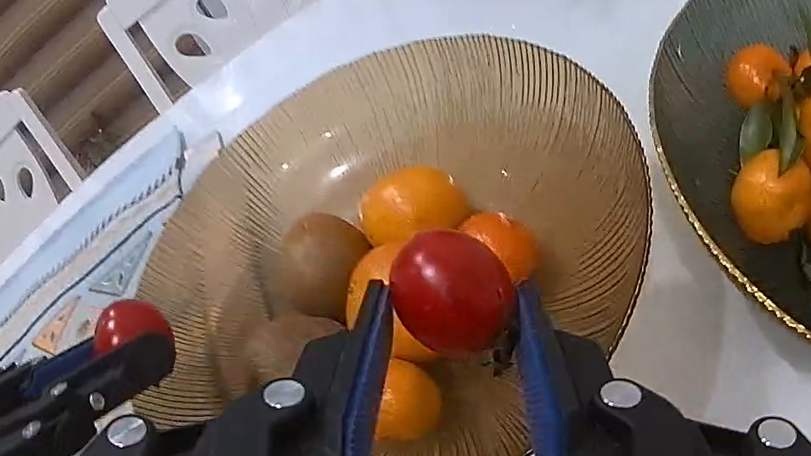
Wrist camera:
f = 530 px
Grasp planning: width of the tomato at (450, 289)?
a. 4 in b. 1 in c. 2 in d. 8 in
b
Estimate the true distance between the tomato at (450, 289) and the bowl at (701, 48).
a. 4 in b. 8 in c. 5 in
b
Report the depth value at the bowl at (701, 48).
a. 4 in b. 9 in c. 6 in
b
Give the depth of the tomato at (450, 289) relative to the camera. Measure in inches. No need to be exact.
4 in
